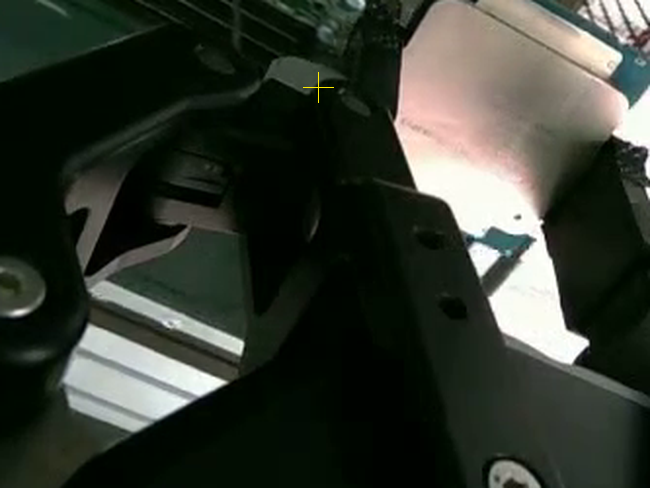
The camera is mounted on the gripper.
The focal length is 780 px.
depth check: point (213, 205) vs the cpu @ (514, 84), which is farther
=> The cpu @ (514, 84) sits farther back.
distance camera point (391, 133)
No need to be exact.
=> 11 centimeters.
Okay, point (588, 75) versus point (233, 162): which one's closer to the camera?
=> It's point (233, 162).
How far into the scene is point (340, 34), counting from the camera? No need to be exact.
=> Estimated at 34 centimeters.
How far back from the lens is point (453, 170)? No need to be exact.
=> Its depth is about 15 centimeters.
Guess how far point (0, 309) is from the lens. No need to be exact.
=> The camera is 7 centimeters from point (0, 309).
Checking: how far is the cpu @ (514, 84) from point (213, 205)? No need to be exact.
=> Close to 6 centimeters.
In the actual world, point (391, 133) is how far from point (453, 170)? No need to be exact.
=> Around 4 centimeters, point to point.
